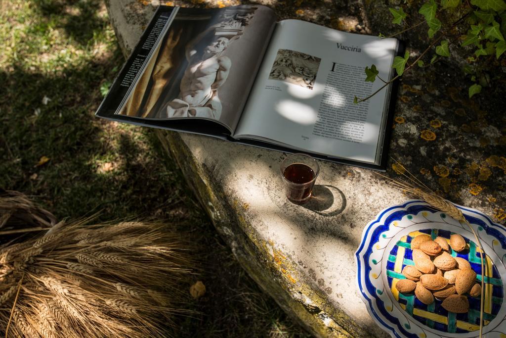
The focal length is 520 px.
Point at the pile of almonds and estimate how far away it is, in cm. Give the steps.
Position in the image: (440, 273)
Edge pixels: (411, 240), (468, 310)
Size in the image = sqrt((468 - 411)^2 + (310 - 240)^2) = 90 px
Physical size: about 12.7 cm
Depth = focal length * physical size / size in the image = 520 * 12.7 / 90 = 73.4 cm
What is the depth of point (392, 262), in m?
0.760
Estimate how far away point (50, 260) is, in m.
0.887
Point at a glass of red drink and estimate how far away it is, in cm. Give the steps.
Position in the image: (299, 176)
Edge pixels: (297, 204), (300, 153)
Size in the image = sqrt((300 - 297)^2 + (204 - 153)^2) = 51 px
Physical size: about 8.0 cm
Depth = focal length * physical size / size in the image = 520 * 8.0 / 51 = 81.6 cm
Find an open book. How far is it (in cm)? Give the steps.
Position in the image: (260, 83)
Edge pixels: (123, 66), (389, 101)
Size in the image = sqrt((389 - 123)^2 + (101 - 66)^2) = 268 px
Physical size: about 48.0 cm
Depth = focal length * physical size / size in the image = 520 * 48.0 / 268 = 93.1 cm
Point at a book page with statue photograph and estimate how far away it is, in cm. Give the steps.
Position in the image: (201, 65)
Edge pixels: (129, 117), (272, 13)
Size in the image = sqrt((272 - 129)^2 + (117 - 13)^2) = 177 px
Physical size: about 32.1 cm
Depth = focal length * physical size / size in the image = 520 * 32.1 / 177 = 94.3 cm
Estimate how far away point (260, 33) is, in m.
0.973
